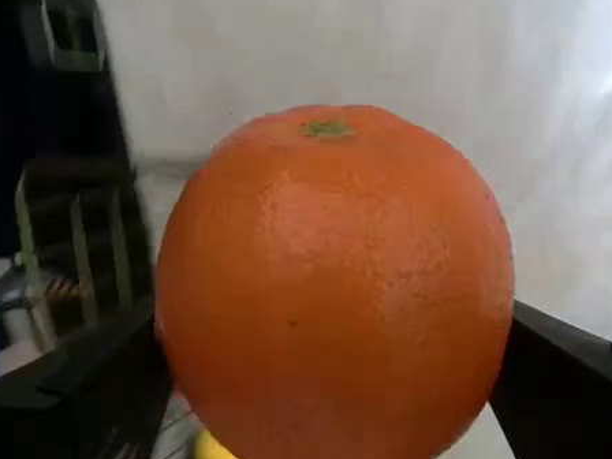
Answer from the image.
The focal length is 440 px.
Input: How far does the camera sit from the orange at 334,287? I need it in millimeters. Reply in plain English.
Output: In this image, the depth of the orange at 334,287 is roughly 67 mm.
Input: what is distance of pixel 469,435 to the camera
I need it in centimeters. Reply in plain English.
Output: From the lens, pixel 469,435 is about 29 cm away.
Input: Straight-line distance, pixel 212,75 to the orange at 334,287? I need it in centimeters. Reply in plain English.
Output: A string stretched from pixel 212,75 to the orange at 334,287 would measure 28 cm.
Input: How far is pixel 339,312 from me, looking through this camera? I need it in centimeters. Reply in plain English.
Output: The distance between the lens and pixel 339,312 is 7 cm.
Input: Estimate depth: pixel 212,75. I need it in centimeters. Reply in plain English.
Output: Seen from the camera, pixel 212,75 lies at a depth of 31 cm.
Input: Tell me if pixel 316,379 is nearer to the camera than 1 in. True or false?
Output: false
